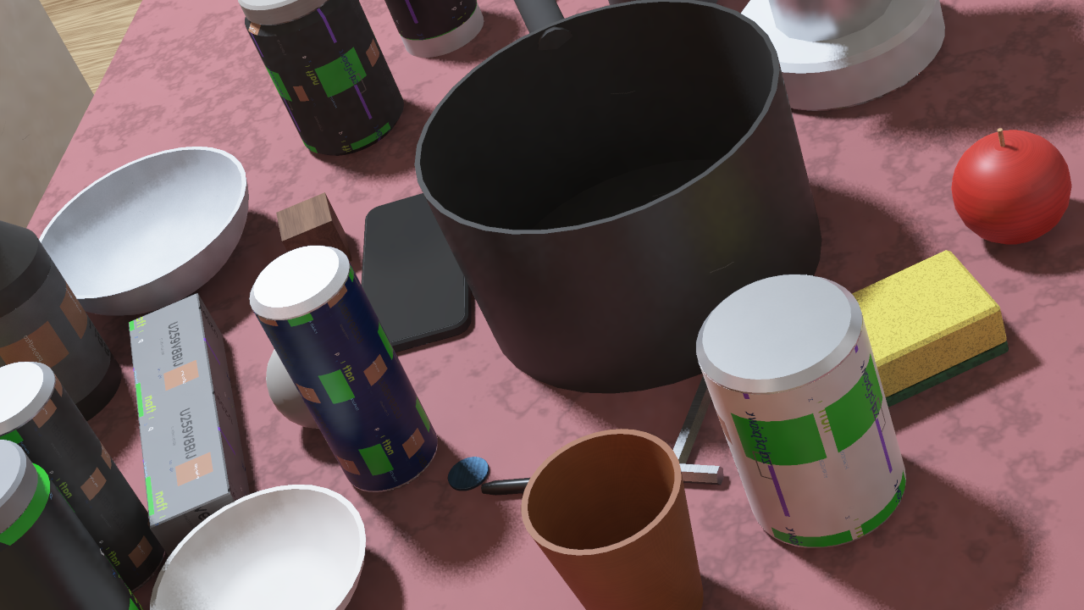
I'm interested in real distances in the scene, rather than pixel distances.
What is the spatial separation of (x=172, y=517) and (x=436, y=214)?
208mm

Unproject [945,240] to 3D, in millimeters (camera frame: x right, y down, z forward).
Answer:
(215, -34, 958)

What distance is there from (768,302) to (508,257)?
0.16 meters

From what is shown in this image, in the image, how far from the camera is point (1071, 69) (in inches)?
40.66

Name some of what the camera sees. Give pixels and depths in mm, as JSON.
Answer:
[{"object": "pot", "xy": [608, 153], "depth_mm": 1078}, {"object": "box", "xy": [185, 418], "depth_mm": 991}]

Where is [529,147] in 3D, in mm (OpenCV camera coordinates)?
(-7, -92, 1056)

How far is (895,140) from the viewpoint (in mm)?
1035

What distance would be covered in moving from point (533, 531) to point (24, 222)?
0.84 metres

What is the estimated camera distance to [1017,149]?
90.9 cm

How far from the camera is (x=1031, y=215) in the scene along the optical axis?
2.970 ft

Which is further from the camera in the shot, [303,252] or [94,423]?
[94,423]

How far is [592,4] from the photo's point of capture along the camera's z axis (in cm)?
125.7

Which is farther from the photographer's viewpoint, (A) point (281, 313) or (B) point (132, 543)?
(B) point (132, 543)

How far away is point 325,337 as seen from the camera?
878mm

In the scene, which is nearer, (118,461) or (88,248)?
(118,461)

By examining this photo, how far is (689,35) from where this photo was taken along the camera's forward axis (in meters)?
1.01

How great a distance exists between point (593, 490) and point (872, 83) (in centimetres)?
36.0

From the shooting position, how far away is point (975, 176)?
912 millimetres
